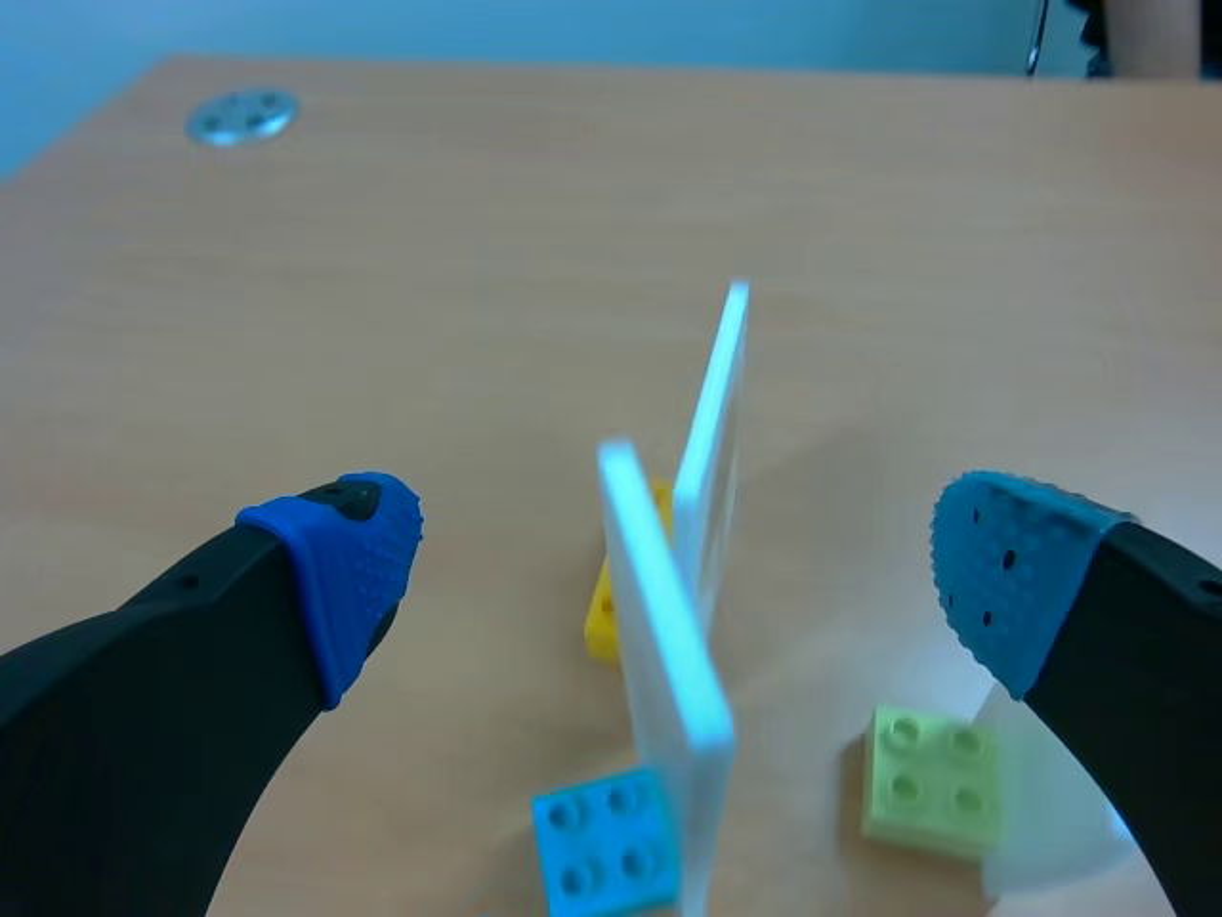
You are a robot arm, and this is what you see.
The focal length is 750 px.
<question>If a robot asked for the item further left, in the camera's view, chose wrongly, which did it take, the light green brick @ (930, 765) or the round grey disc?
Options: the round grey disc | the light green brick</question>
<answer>the light green brick</answer>
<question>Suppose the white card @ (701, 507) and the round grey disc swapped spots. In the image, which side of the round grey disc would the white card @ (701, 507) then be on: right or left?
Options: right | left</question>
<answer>left</answer>
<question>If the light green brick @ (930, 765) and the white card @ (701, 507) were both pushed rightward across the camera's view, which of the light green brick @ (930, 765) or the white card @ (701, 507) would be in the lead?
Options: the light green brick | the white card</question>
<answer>the light green brick</answer>
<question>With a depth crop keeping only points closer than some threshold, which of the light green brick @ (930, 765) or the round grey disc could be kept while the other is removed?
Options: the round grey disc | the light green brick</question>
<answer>the light green brick</answer>
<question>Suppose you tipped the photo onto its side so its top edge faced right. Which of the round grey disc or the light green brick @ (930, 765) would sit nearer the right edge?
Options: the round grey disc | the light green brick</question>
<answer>the round grey disc</answer>
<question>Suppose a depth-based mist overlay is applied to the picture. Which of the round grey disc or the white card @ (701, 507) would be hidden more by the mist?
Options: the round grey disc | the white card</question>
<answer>the round grey disc</answer>
